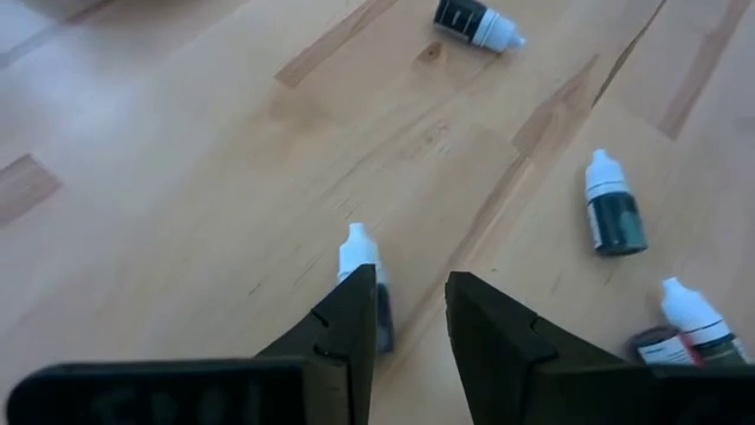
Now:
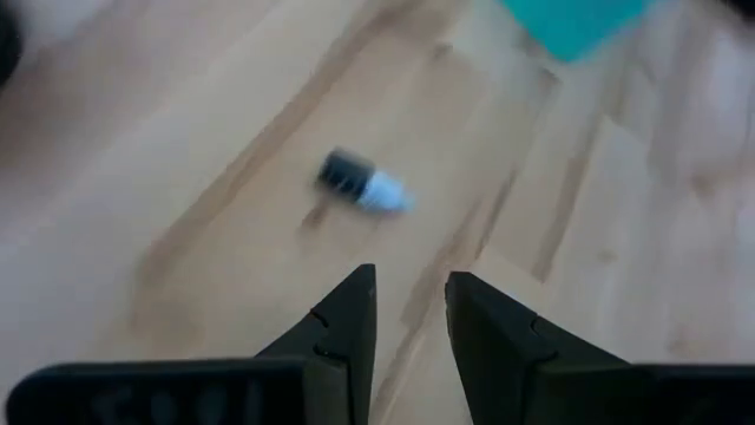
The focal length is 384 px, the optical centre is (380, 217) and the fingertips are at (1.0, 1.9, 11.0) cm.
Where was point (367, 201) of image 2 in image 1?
[479, 40]
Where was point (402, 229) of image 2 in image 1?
[514, 72]
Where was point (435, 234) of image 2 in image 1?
[549, 79]
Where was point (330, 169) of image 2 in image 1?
[443, 8]
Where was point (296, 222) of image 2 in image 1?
[412, 57]
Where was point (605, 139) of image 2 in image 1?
out of view
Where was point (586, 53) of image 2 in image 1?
out of view
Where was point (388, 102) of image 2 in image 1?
out of view
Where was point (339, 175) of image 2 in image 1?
[450, 11]
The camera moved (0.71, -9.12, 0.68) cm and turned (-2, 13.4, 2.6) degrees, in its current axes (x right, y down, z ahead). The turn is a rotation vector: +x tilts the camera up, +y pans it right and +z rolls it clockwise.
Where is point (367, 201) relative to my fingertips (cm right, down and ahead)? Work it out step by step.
Match in image 1: (479, 40)
Lens distortion: small
Corrected for the turn = (479, 40) rotated by (2, -13.4, -2.6) degrees = (380, 27)
Parallax in y = 27 - 201 = -174 px
Pixels from centre = 27 - 217 = -190 px
Depth = (focal length * move down - pixels from centre * move ahead) / parallax = (384 * (-9.12) - (-190) * 0.68) / (-174) = (-3502.08 - (-129.2)) / (-174) = -3372.88 / (-174) = 19.4 cm
Right of the camera = (x - centre x) * depth / focal length = (367 - 380) * 19.4 / 384 = -0.7 cm
Down from the camera = (y - centre y) * depth / focal length = (201 - 217) * 19.4 / 384 = -0.8 cm
From the fingertips = (right, down, depth) - fingertips = (-0.7, -0.8, 19.4) - (1.0, 1.9, 11.0) = (-1.7, -2.7, 8.4) cm
If I closed now, would that point be between the fingertips? no
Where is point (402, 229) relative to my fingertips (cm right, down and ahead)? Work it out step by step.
Match in image 1: (514, 72)
Lens distortion: small
Corrected for the turn = (514, 72) rotated by (2, -13.4, -2.6) degrees = (414, 60)
Parallax in y = 60 - 229 = -169 px
Pixels from centre = 60 - 217 = -157 px
Depth = (focal length * move down - pixels from centre * move ahead) / parallax = (384 * (-9.12) - (-157) * 0.68) / (-169) = (-3502.08 - (-106.76)) / (-169) = -3395.32 / (-169) = 20.1 cm
Right of the camera = (x - centre x) * depth / focal length = (402 - 380) * 20.1 / 384 = 1.2 cm
Down from the camera = (y - centre y) * depth / focal length = (229 - 217) * 20.1 / 384 = 0.6 cm
From the fingertips = (right, down, depth) - fingertips = (1.2, 0.6, 20.1) - (1.0, 1.9, 11.0) = (0.2, -1.3, 9.1) cm
If I closed now, would that point be between the fingertips? no
